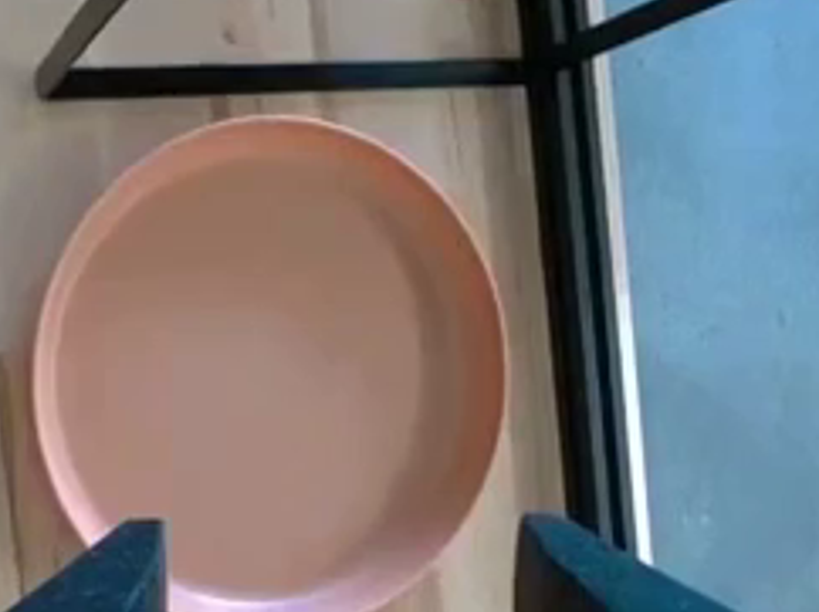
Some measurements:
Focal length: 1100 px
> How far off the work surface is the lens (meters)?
0.378 m.
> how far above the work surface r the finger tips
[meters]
0.282 m.
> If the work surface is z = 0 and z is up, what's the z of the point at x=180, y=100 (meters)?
0.000 m.
